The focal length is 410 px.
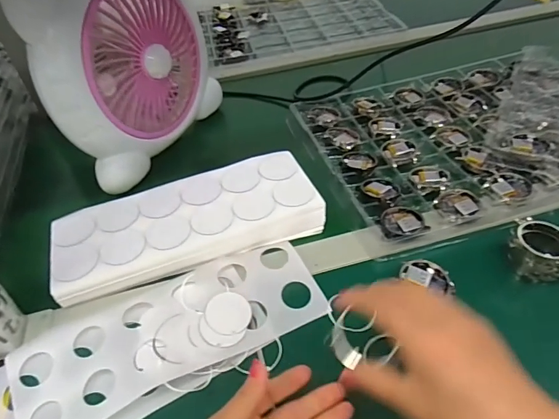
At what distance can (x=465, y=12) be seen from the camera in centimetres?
105.0

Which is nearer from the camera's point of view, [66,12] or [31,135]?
[66,12]

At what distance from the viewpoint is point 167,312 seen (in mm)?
372

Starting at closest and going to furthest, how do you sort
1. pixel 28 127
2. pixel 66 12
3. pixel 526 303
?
pixel 66 12
pixel 526 303
pixel 28 127

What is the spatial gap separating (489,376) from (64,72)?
468 mm

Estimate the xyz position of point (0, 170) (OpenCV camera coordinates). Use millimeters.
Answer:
(-332, -47, 492)

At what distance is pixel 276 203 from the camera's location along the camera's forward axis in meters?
0.44

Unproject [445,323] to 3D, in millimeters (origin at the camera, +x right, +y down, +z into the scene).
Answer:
(100, 69, 249)

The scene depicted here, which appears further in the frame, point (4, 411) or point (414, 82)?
point (414, 82)

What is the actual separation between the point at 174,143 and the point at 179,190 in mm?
147

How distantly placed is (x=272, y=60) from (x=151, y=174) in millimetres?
342

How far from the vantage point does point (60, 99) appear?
0.44m

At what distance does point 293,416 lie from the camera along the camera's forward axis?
295mm

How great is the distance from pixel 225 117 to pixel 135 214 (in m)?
0.28

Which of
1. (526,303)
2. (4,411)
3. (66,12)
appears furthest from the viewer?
(526,303)

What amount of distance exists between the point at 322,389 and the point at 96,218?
0.958 ft

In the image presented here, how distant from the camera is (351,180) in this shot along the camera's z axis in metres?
0.50

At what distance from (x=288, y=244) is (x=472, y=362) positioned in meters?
0.23

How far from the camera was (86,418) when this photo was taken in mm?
324

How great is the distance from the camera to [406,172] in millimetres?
502

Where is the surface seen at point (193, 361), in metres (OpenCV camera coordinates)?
(-0.071, 0.125, 0.341)

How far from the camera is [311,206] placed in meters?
0.44

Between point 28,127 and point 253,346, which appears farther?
point 28,127
